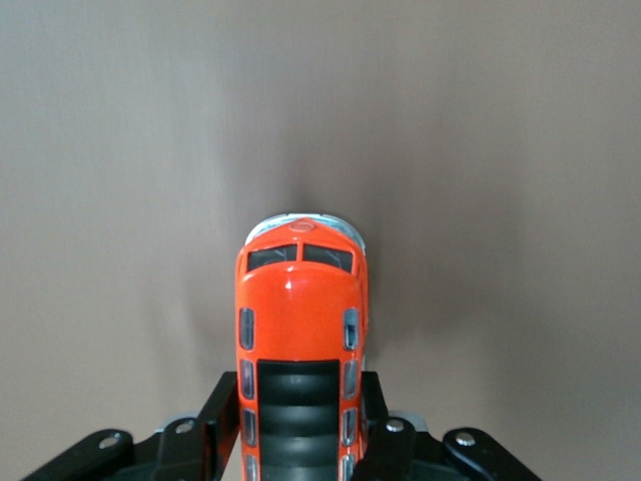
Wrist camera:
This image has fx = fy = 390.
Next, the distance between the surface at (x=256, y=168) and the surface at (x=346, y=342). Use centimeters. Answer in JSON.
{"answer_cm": 7.7}
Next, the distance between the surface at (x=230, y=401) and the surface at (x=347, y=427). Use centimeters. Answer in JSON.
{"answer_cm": 4.3}
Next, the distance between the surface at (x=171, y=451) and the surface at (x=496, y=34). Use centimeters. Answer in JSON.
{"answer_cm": 18.4}
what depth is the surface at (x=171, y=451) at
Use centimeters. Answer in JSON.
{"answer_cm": 10.1}
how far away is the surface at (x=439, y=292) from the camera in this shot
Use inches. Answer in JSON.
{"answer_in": 6.7}
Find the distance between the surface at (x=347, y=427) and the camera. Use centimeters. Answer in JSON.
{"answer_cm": 12.8}
